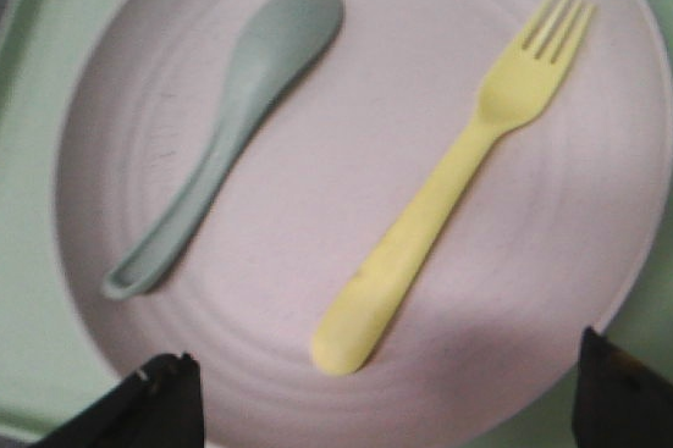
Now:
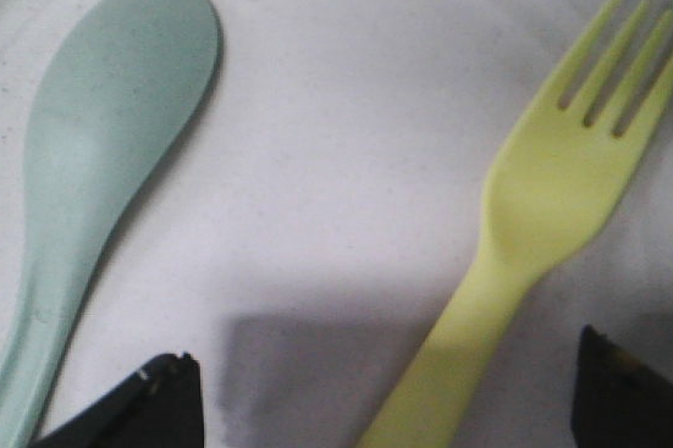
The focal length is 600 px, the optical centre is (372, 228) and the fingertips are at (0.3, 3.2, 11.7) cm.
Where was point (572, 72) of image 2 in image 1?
[529, 30]
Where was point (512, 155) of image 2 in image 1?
[493, 68]
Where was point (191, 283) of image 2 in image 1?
[306, 142]
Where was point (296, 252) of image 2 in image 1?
[368, 124]
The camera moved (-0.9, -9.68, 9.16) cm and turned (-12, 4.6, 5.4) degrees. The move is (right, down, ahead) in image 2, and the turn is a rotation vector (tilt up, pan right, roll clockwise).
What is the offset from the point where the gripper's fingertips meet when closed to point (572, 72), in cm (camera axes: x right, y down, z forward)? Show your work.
Match in image 1: (529, 30)
Lens distortion: small
With the camera's turn undone = (529, 30) rotated by (12, -4.6, -5.4) degrees = (464, -130)
Parallax in y = -130 - 72 = -202 px
Pixels from centre = -130 - 228 = -358 px
Depth = (focal length * move down - pixels from centre * move ahead) / parallax = (600 * (-9.68) - (-358) * 9.16) / (-202) = (-5808 - (-3279.28)) / (-202) = -2528.72 / (-202) = 12.5 cm
Right of the camera = (x - centre x) * depth / focal length = (572 - 372) * 12.5 / 600 = 4.2 cm
Down from the camera = (y - centre y) * depth / focal length = (72 - 228) * 12.5 / 600 = -3.2 cm
From the fingertips = (right, down, depth) - fingertips = (4.2, -3.2, 12.5) - (0.3, 3.2, 11.7) = (3.9, -6.4, 0.8) cm
Between the fingers? no
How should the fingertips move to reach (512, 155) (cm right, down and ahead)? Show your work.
Match in image 1: (493, 68)
Lens distortion: small
With the camera's turn undone = (493, 68) rotated by (12, -4.6, -5.4) degrees = (429, -83)
Parallax in y = -83 - 155 = -238 px
Pixels from centre = -83 - 228 = -311 px
Depth = (focal length * move down - pixels from centre * move ahead) / parallax = (600 * (-9.68) - (-311) * 9.16) / (-238) = (-5808 - (-2848.76)) / (-238) = -2959.24 / (-238) = 12.4 cm
Right of the camera = (x - centre x) * depth / focal length = (512 - 372) * 12.4 / 600 = 2.9 cm
Down from the camera = (y - centre y) * depth / focal length = (155 - 228) * 12.4 / 600 = -1.5 cm
From the fingertips = (right, down, depth) - fingertips = (2.9, -1.5, 12.4) - (0.3, 3.2, 11.7) = (2.6, -4.7, 0.7) cm
Between the fingers? no
